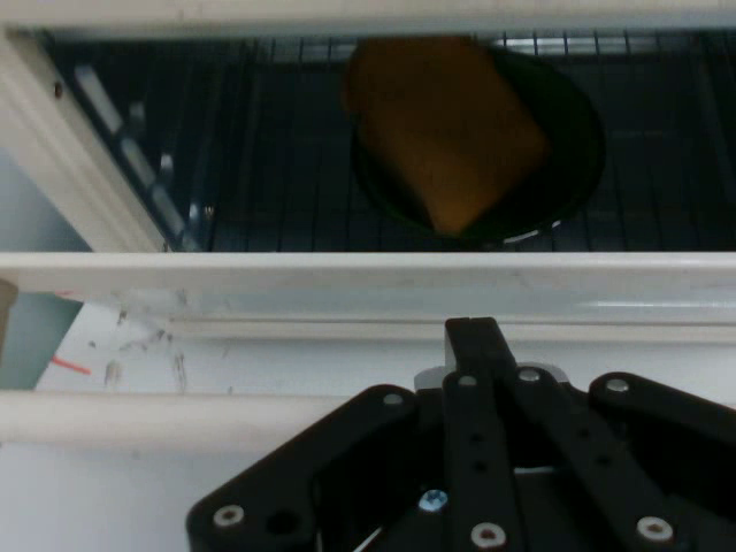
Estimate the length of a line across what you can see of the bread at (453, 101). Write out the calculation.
Real size ≈ 10.3 cm
Edge pixels: (382, 162), (494, 67)
Apparent size = √((494 − 382)² + (162 − 67)²) = 147 px
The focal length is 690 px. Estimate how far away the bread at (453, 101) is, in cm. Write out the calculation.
Depth = focal length × real size / apparent size = 690 × 10.3 / 147 = 48.3 cm
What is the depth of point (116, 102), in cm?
33.9
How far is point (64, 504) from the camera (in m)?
0.467
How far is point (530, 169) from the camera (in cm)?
45.9
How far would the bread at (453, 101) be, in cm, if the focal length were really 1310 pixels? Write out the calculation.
Depth = focal length × real size / apparent size = 1310 × 10.3 / 147 = 91.8 cm
